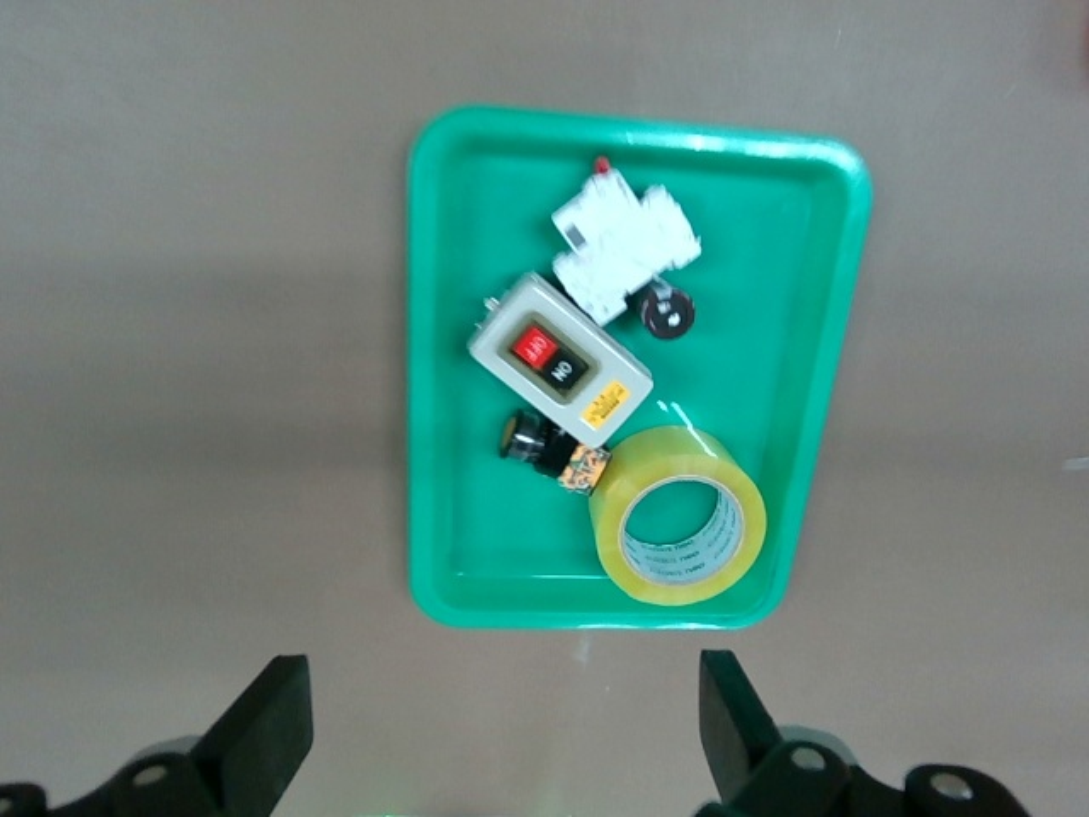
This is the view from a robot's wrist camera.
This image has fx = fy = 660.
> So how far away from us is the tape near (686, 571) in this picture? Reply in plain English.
Roughly 44.7 centimeters from the viewpoint.
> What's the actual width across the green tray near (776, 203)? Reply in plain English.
Roughly 26.4 centimeters.
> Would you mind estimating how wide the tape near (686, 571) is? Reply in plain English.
Around 10.7 centimeters across.
